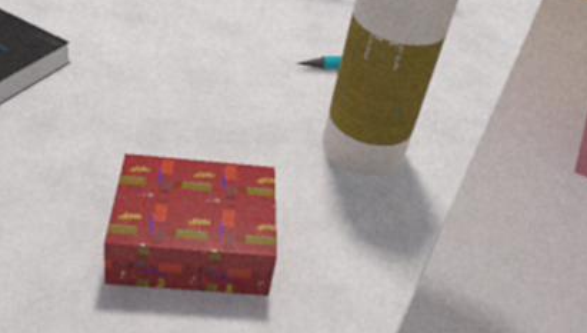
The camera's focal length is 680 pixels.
Between the surface at (446, 199) and the box @ (192, 226), the one lying at greater depth is the surface at (446, 199).
By my estimate, the surface at (279, 245) is 60.1 centimetres from the camera.
The surface at (134, 190) appears at a camera distance of 55.3 centimetres.
The distance separating the surface at (446, 199) and the box @ (192, 226) is roughly 27.2 centimetres.
The estimated depth of the surface at (283, 67) from the camera is 80.6 centimetres.
In camera coordinates, the surface at (106, 283) has a depth of 54.0 centimetres.
The camera is separated from the surface at (286, 180) by 66.3 centimetres.
The camera's distance to the surface at (260, 246) comes out to 53.1 centimetres.
